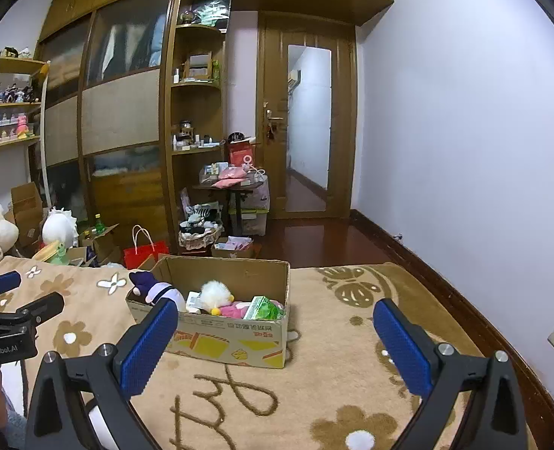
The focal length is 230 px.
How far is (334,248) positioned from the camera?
172.5 cm

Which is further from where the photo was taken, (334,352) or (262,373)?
(334,352)

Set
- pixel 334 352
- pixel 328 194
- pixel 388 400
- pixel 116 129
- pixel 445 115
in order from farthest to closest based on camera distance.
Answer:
pixel 328 194
pixel 116 129
pixel 445 115
pixel 334 352
pixel 388 400

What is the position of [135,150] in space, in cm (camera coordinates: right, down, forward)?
(-96.6, -51.8, 132.9)

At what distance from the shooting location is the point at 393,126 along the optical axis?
4.854 feet

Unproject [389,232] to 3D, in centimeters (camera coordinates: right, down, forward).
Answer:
(87.7, 5.1, 167.5)

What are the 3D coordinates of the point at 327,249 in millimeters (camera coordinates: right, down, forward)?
(376, 180, 1723)

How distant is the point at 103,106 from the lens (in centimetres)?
106.8

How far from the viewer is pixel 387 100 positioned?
1489mm

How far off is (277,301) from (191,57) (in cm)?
166.1

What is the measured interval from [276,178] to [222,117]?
763 mm

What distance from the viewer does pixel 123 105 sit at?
3.608 ft

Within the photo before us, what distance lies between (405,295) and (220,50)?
1.747 meters

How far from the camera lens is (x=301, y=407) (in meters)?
0.237

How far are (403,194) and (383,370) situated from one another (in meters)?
1.466

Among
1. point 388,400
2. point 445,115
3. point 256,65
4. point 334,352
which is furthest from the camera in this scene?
point 256,65

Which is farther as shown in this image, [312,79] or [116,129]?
[312,79]

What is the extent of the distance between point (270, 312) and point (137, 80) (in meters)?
1.544

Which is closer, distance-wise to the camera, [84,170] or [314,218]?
[84,170]

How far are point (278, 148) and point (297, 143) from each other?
0.192m

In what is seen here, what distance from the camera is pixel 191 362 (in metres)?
0.307

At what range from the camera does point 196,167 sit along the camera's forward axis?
5.038ft

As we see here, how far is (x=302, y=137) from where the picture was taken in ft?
6.533
